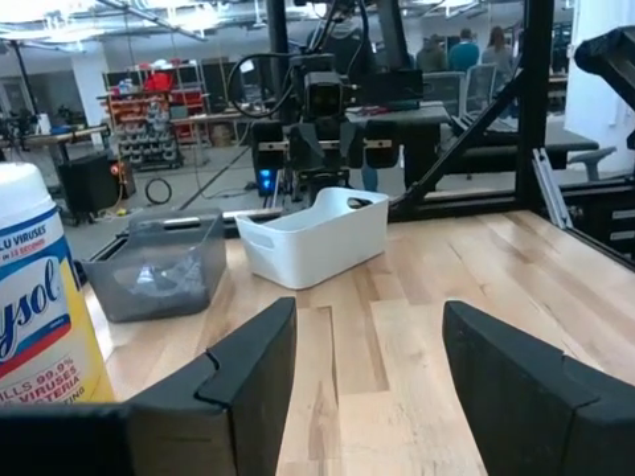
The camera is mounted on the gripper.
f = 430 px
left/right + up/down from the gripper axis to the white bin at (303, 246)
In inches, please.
The sideways and vertical offset from the gripper's axis to the white bin at (303, 246) is 1.8in left and 4.9in down.
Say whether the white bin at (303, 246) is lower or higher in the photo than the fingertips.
The white bin at (303, 246) is higher in the photo.
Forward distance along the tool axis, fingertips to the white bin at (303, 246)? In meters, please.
Counting only the direction the gripper points, the white bin at (303, 246) is ahead of the jaw tips by 0.385m.
